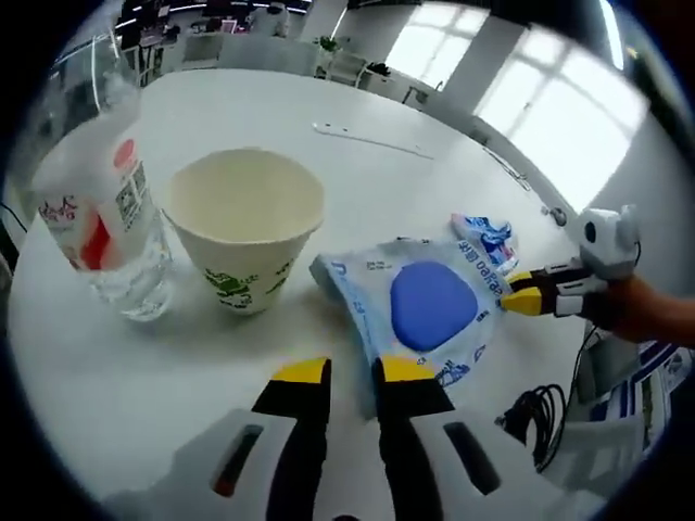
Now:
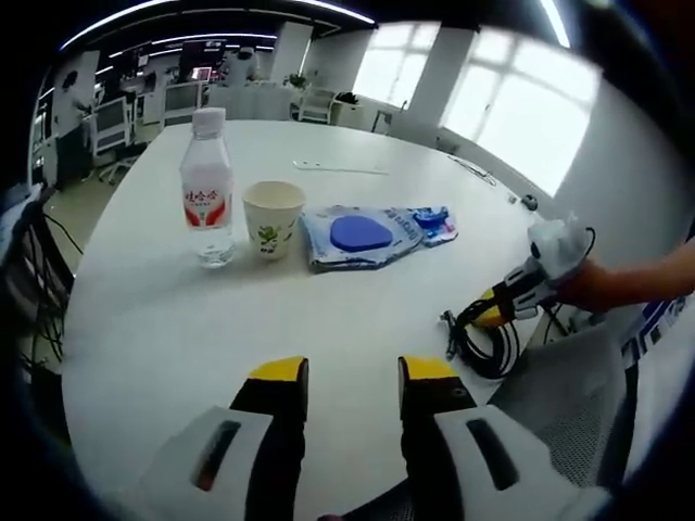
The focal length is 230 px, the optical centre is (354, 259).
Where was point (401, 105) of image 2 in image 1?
[435, 86]
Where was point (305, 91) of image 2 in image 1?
[335, 55]
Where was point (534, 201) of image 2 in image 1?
[563, 216]
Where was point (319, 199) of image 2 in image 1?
[344, 183]
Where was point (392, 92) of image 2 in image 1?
[427, 71]
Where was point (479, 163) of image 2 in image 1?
[511, 162]
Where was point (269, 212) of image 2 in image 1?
[222, 247]
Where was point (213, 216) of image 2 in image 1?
[93, 253]
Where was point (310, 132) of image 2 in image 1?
[336, 93]
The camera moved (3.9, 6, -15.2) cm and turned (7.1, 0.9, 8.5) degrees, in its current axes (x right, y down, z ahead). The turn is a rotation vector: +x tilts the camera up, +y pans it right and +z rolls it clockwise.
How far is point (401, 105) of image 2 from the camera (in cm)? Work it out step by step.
In image 1: (435, 86)
Lens distortion: too large to triangulate
Depth ≈ 294.4 cm
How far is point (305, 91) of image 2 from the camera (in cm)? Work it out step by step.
In image 1: (335, 55)
Lens distortion: too large to triangulate
Depth ≈ 247.3 cm
